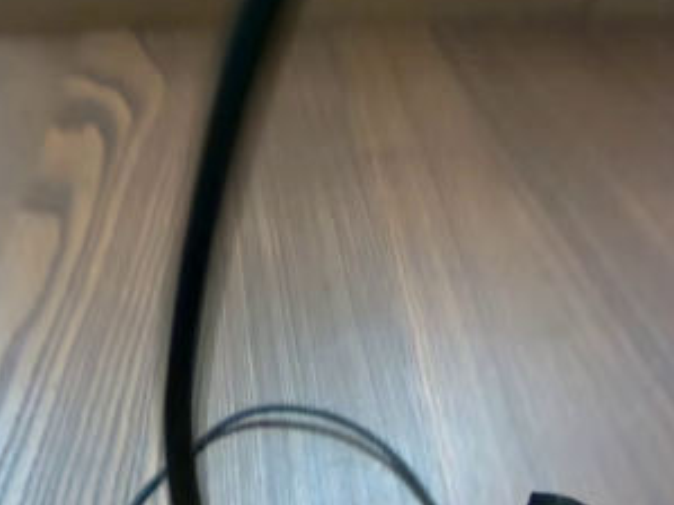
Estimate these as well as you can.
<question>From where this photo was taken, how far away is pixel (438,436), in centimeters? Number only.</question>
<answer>41</answer>
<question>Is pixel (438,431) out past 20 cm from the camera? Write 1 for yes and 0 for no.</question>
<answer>1</answer>
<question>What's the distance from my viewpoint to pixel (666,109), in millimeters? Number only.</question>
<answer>703</answer>
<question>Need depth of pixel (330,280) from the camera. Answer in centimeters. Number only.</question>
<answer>50</answer>
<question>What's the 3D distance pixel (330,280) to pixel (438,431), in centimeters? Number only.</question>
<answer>13</answer>
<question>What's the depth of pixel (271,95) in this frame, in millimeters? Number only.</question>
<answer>687</answer>
